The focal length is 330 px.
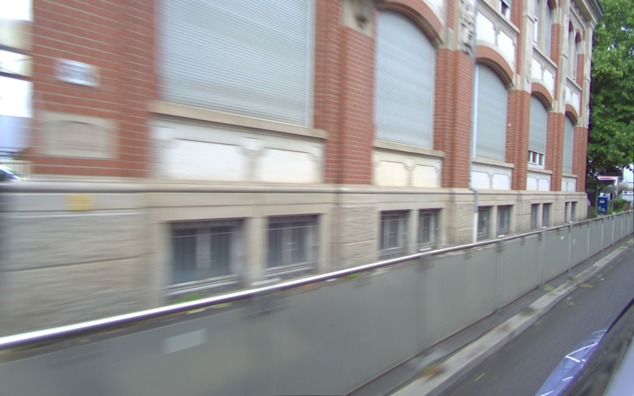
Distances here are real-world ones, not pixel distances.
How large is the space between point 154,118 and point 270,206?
1750 mm

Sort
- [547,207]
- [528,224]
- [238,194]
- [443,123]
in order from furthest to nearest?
[547,207]
[528,224]
[443,123]
[238,194]

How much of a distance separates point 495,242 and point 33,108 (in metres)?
9.90

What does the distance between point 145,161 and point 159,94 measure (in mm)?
743

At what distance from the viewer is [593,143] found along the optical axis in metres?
17.3

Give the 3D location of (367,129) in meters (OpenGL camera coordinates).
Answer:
(0.93, 1.07, -5.64)

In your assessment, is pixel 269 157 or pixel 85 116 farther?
pixel 269 157

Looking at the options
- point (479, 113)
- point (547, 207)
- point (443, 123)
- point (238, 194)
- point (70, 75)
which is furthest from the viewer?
point (547, 207)

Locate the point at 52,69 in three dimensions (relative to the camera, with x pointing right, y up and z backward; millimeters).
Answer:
(-2316, 1067, -2915)

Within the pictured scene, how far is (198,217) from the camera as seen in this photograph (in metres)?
3.85

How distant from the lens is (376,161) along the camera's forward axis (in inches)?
242

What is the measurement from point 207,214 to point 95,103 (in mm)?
1548

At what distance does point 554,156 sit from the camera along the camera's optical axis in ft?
44.1

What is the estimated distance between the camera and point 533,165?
11673 mm

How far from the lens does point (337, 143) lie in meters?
5.38

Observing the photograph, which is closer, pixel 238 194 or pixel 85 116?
pixel 85 116

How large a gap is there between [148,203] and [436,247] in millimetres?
6230

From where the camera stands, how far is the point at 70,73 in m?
2.98

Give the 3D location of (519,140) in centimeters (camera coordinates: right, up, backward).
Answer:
(674, 170, -1070)

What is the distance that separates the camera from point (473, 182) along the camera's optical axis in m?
8.79

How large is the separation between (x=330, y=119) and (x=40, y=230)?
12.7 ft

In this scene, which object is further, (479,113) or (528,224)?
(528,224)

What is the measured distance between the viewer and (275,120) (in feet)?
16.1
